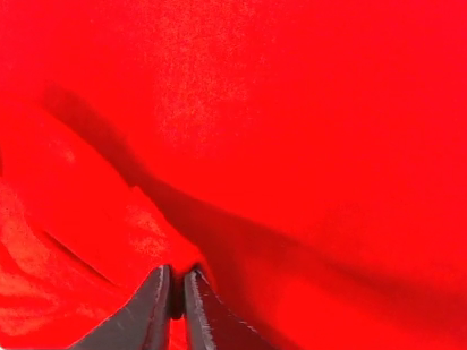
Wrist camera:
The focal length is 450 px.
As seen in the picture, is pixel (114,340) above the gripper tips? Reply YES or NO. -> NO.
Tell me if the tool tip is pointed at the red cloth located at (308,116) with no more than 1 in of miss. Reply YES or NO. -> NO.
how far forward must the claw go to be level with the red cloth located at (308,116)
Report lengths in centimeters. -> Approx. 4.4 cm.
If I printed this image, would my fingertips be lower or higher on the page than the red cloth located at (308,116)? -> Lower.
